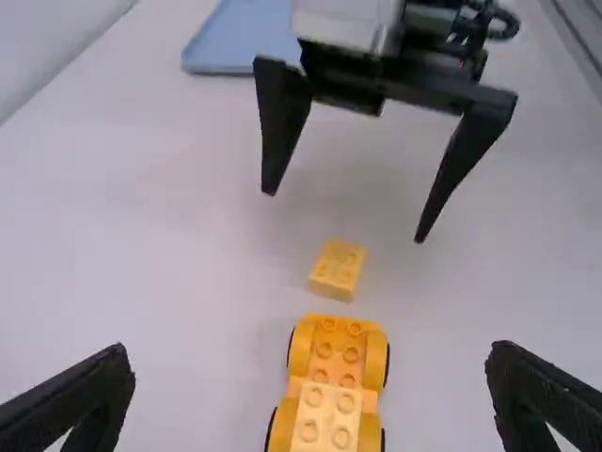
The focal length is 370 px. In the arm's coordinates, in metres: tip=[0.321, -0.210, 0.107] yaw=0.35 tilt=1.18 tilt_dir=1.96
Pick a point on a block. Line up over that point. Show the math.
Block: at (335, 275)
Going straight down, the gripper lands at: (330, 445)
Error right in the image ≈ 0.007 m
Error up in the image ≈ 0.108 m
Image right, in the arm's axes = (cos(yaw), sin(yaw)) = (cos(0.35), sin(0.35)) = (0.939, 0.343)
Image up, in the arm's axes = (-sin(yaw), cos(yaw)) = (-0.343, 0.939)
Move = error right * image right + error up * image up = 0.007 * (0.939, 0.343) + 0.108 * (-0.343, 0.939) = (-0.030, 0.104) m
Target = tip + move = (0.321, -0.210) + (-0.030, 0.104) = (0.291, -0.106) m
Distance to move = sqrt((-0.030)^2 + 0.104^2) = 0.108 m
Lined up before moving (within 0.02 m)? 0.108 >= 0.02, so no
